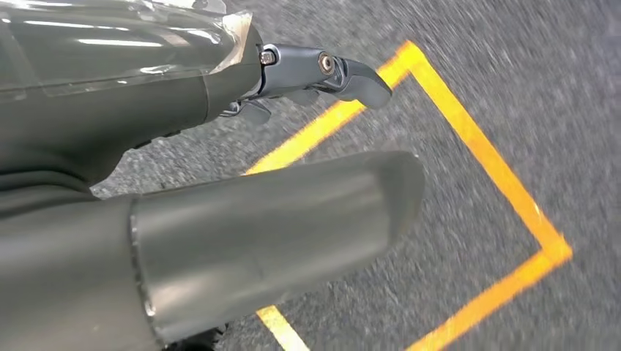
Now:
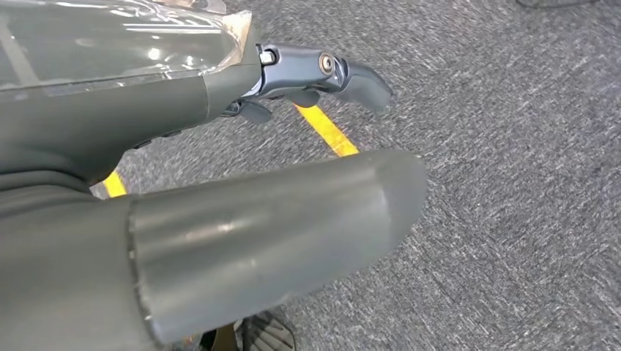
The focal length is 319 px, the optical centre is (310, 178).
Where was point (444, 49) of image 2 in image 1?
out of view
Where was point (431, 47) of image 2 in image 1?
out of view
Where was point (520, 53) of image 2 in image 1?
out of view
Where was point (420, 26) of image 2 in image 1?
out of view
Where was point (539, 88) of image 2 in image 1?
out of view
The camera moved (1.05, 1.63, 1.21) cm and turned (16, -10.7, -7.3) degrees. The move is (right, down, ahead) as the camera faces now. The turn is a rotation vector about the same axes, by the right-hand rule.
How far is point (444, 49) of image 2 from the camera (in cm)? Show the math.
Same point in image 1: out of view, so can't triangulate
Depth: about 47.6 cm
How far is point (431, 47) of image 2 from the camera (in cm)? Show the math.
Same point in image 1: out of view, so can't triangulate
Depth: about 48.1 cm
